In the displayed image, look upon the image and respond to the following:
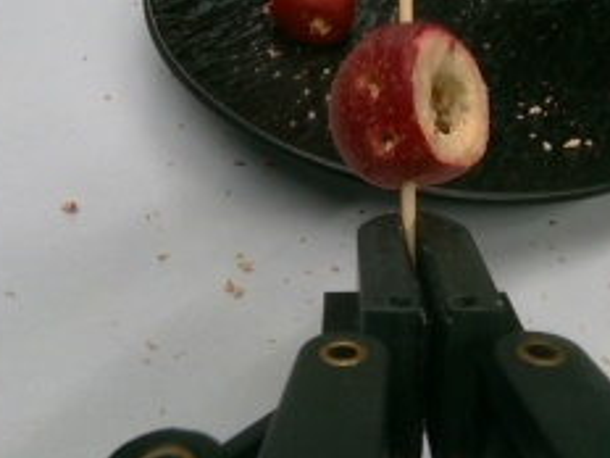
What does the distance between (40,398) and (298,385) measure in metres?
0.092

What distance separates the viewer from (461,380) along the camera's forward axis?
0.075 meters

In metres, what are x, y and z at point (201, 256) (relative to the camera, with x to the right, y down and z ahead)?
(-0.028, 0.008, 0.159)

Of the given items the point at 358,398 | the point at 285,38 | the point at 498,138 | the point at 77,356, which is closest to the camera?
the point at 358,398

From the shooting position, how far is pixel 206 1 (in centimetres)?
20.4

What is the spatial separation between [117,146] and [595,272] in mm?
150

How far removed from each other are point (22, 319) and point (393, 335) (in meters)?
0.107

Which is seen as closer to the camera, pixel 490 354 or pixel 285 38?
pixel 490 354

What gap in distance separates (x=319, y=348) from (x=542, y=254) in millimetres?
113

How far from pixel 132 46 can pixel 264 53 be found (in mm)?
55

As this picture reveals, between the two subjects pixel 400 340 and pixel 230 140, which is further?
pixel 230 140

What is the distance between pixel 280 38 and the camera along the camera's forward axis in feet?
0.663

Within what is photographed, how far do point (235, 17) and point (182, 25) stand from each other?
0.96 inches

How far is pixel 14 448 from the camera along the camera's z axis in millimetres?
128

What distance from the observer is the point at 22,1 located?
0.746 feet

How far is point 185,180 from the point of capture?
0.575 feet

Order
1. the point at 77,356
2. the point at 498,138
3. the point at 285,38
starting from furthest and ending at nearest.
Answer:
the point at 285,38
the point at 498,138
the point at 77,356

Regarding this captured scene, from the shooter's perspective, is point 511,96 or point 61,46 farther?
point 61,46

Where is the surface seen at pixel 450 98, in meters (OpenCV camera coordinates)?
(0.022, -0.019, 0.084)

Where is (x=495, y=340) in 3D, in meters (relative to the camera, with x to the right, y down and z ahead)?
(0.025, 0.015, 0.073)

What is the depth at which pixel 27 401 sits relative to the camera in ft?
0.439

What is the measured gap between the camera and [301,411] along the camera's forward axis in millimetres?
62

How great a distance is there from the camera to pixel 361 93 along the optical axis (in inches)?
3.33
